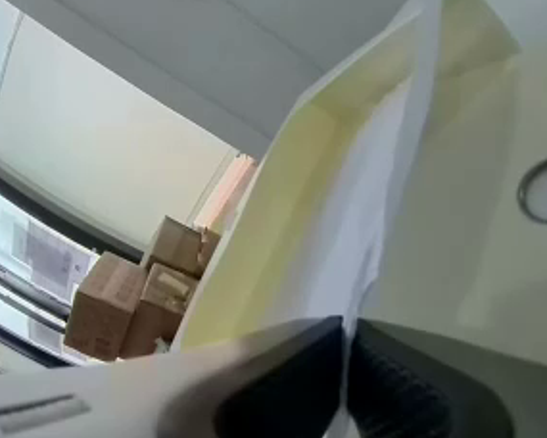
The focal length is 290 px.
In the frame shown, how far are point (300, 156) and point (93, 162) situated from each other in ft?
4.846

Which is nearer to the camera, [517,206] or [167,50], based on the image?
[517,206]

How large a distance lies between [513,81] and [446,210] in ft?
0.265

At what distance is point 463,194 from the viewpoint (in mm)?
119

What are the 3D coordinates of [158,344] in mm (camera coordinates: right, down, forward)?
(-356, 380, 872)

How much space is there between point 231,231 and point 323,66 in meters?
0.795

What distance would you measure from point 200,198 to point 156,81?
2.317 feet

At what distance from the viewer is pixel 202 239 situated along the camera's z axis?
128.9 centimetres

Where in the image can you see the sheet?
(377, 198)

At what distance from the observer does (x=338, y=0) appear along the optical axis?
735 mm

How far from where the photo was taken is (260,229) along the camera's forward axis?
257mm

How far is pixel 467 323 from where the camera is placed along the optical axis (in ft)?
0.308

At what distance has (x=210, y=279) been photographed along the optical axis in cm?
25.1

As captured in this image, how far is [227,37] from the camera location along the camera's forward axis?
80.6 centimetres

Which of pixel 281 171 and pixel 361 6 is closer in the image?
pixel 281 171

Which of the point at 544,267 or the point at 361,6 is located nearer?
the point at 544,267

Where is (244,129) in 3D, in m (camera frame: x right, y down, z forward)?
(-0.102, -0.293, 0.950)

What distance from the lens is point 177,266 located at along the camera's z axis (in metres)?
1.087
